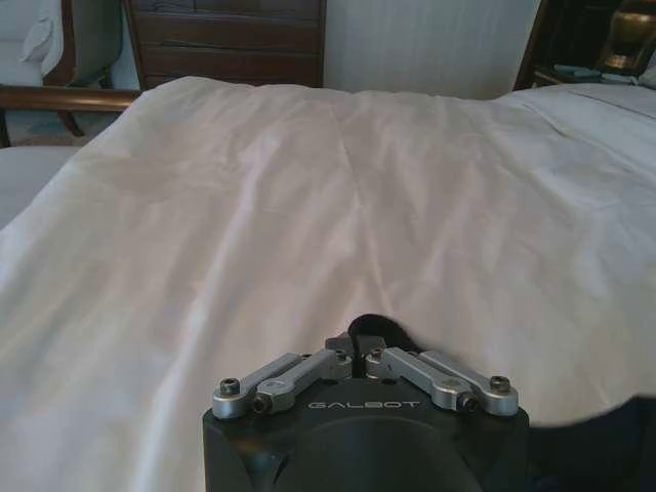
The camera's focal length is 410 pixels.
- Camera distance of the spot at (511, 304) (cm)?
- Approx. 44.9 centimeters.
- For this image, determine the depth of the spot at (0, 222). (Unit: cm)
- Approx. 81.2 centimeters.
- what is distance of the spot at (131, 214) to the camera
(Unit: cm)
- Approx. 54.3 centimeters.
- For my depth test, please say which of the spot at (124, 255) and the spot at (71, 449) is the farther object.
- The spot at (124, 255).
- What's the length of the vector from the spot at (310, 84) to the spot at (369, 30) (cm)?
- Approx. 71.2 centimeters.
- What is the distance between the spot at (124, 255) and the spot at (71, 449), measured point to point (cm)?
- Approx. 23.0 centimeters.
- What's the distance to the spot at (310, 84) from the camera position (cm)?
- Approx. 254.8 centimeters.
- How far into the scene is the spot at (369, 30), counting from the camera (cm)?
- Approx. 283.9 centimeters.
